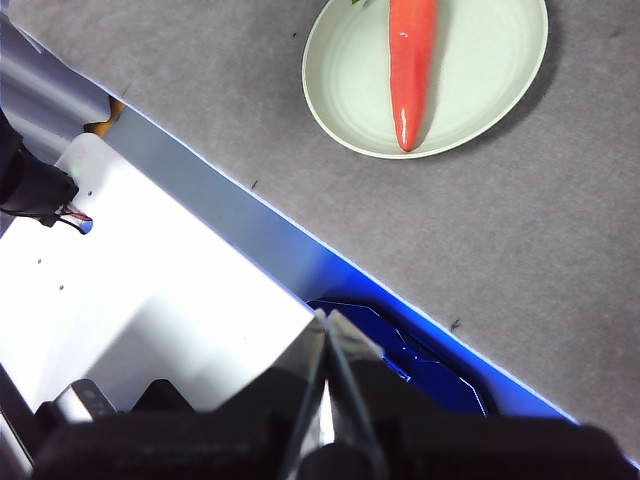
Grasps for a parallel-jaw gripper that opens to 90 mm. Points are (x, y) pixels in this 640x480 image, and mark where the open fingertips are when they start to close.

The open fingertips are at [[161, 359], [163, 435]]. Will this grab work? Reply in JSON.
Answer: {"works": true}

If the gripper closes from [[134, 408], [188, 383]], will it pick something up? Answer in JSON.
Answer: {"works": false, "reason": "slips"}

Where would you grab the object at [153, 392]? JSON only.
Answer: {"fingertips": [[163, 367], [163, 426]]}

